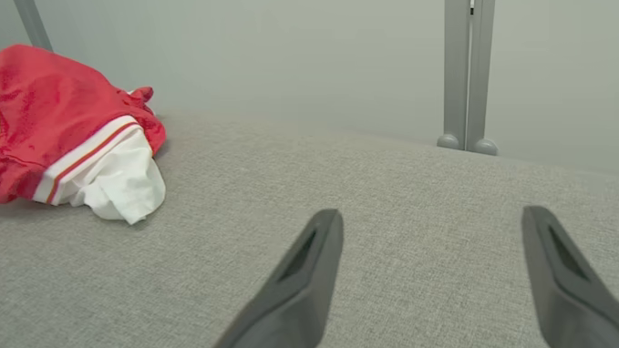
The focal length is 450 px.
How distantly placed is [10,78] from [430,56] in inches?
20.57

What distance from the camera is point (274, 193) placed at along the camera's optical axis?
1.266 feet

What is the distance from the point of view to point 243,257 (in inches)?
12.50

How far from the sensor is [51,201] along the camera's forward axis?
0.407 m

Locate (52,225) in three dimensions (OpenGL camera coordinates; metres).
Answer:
(-0.194, -0.041, -0.396)

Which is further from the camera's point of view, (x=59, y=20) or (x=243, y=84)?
(x=59, y=20)

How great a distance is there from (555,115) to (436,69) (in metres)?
0.202

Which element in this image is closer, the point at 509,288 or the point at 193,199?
the point at 509,288

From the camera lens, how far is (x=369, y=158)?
42.9 centimetres

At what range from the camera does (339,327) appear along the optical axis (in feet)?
0.822

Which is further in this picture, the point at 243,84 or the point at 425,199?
the point at 243,84

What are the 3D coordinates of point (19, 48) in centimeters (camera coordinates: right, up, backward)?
(-27.3, 12.0, -49.9)

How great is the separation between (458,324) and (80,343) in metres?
0.211

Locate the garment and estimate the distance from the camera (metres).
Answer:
(22, 127), 0.428 metres

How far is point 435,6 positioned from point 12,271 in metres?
0.590

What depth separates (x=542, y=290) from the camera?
81 mm

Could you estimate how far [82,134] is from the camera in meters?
0.419

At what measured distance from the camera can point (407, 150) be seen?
443 mm
